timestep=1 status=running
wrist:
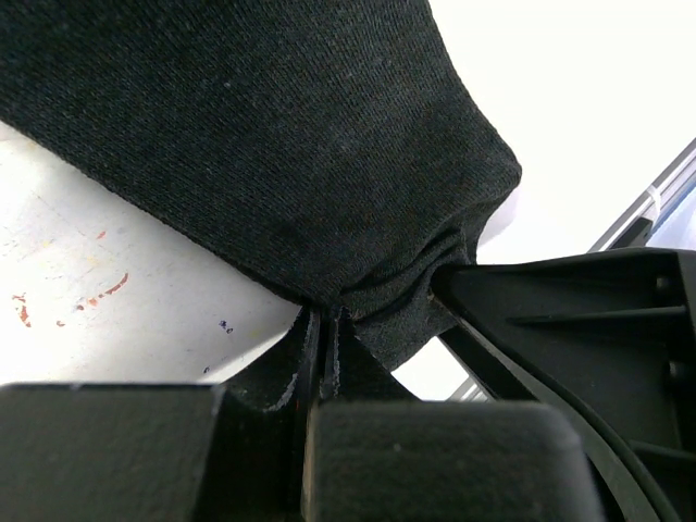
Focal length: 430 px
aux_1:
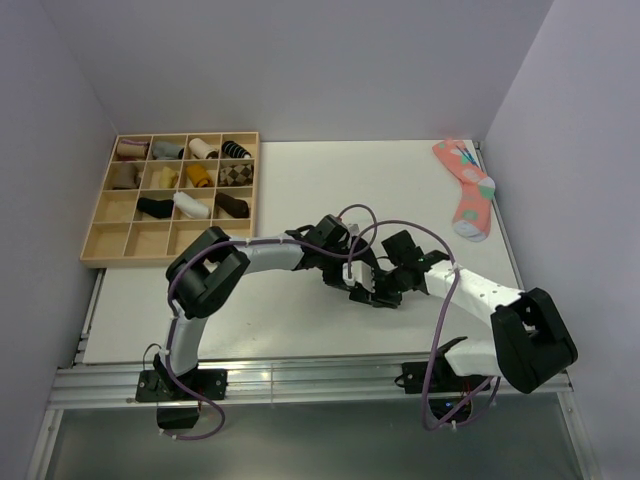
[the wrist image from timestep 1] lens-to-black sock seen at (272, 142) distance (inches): 4.3
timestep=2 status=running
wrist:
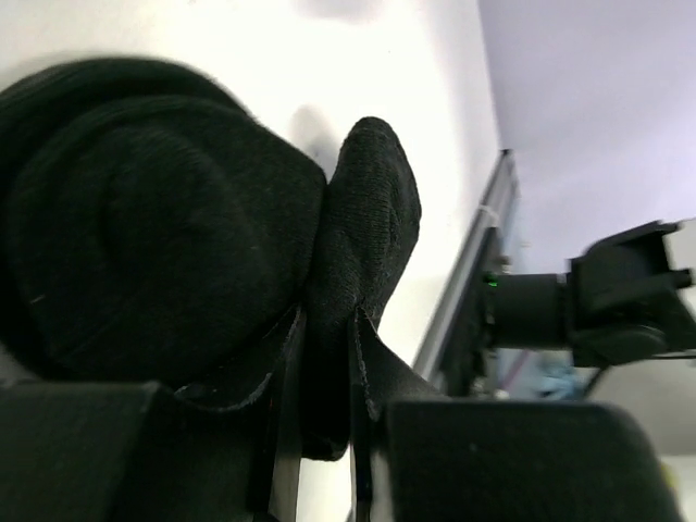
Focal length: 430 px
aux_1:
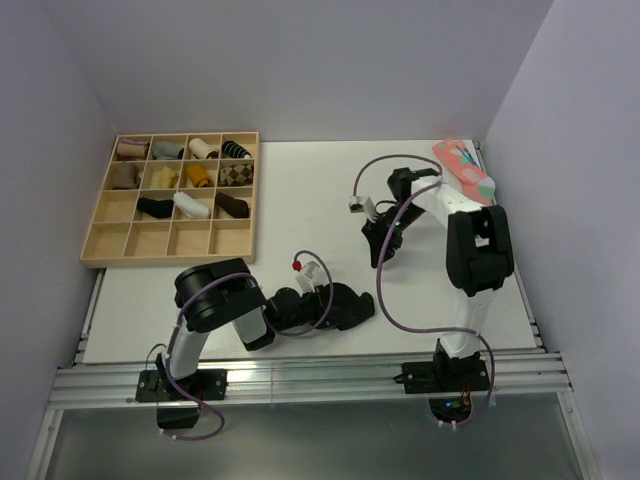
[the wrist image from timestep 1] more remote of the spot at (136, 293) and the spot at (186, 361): spot at (186, 361)
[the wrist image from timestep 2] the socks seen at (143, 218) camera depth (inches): 3.6
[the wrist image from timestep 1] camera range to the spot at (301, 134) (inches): 4.4
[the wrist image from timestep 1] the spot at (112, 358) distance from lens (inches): 4.4
